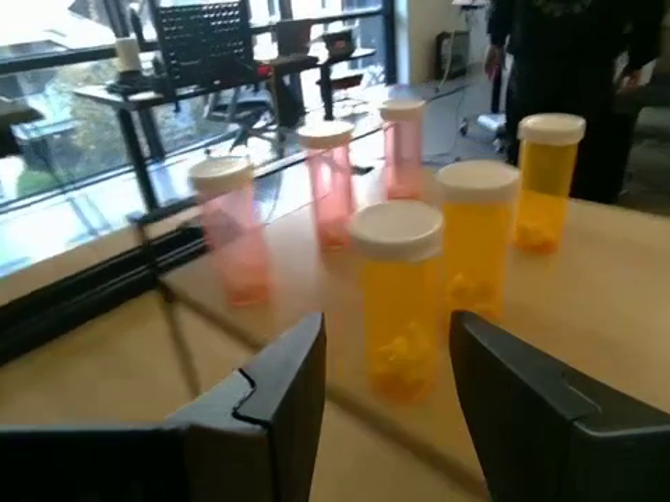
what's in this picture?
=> a gripper reaching toward six white-capped pill bottles, some orange and some pink, on a wooden-looking table.
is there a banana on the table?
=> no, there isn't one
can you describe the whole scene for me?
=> six pill bottles with white lids stand on a light wood-toned table, three of them orange and three pink, with the dark jaws of a gripper in front. behind the table there's a room with big windows, desks and a chair. a person in dark clothes is standing in the background.
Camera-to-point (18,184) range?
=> 10.2 ft
